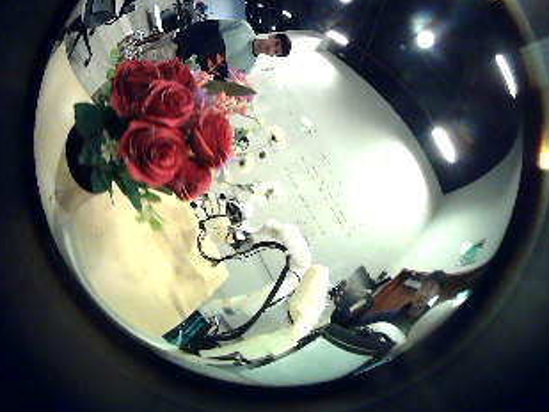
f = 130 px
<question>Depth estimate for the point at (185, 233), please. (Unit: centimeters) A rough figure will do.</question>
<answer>I'd say 63 cm.</answer>
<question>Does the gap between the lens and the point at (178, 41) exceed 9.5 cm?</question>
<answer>Yes</answer>
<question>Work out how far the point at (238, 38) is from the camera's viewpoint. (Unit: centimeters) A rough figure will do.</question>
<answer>36 cm from the camera.</answer>
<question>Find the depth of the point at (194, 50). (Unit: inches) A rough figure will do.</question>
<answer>11 in or so.</answer>
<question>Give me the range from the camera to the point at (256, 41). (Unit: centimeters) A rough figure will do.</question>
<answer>It's 42 cm away.</answer>
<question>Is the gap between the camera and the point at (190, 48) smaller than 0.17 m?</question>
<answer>No</answer>
